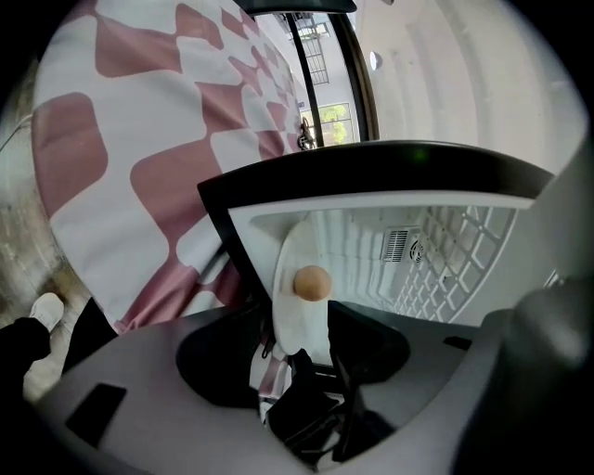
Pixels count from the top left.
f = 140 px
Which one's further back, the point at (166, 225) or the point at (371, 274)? It's the point at (371, 274).
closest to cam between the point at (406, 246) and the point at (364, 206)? The point at (364, 206) is nearer.
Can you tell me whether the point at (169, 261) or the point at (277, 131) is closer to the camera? It looks like the point at (169, 261) is nearer.
